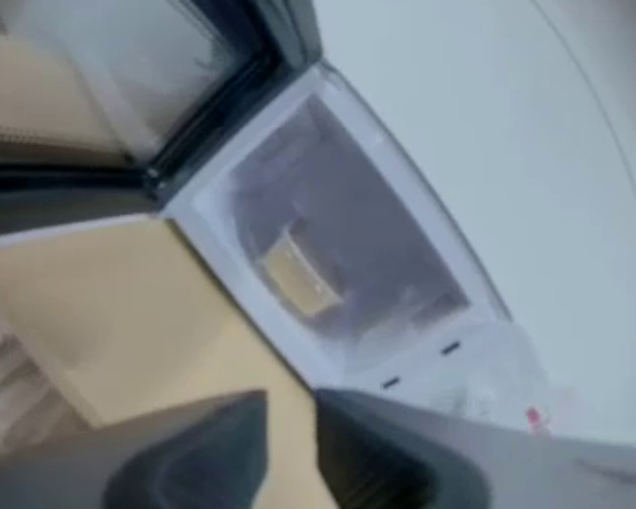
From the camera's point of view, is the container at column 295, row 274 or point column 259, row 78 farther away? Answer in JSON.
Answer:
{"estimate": "container at column 295, row 274"}
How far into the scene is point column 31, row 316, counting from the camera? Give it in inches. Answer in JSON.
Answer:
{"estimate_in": 5}
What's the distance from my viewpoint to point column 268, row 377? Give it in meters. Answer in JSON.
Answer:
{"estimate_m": 0.30}
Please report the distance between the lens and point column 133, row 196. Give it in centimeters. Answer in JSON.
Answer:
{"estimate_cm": 22}
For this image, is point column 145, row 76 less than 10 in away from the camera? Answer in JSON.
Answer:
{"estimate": true}
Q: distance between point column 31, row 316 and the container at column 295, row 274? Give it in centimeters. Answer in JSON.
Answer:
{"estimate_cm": 25}
